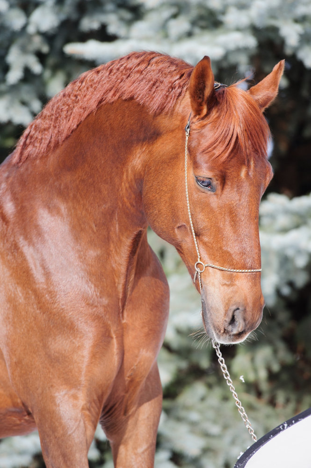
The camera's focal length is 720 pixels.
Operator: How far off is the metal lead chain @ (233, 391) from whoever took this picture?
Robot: Approx. 156.2 centimeters
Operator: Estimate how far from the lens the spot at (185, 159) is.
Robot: Approx. 138.2 centimeters
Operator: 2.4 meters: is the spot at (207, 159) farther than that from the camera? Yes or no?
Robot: No
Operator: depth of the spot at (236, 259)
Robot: Approx. 133.6 centimeters
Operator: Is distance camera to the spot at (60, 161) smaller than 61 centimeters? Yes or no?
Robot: No
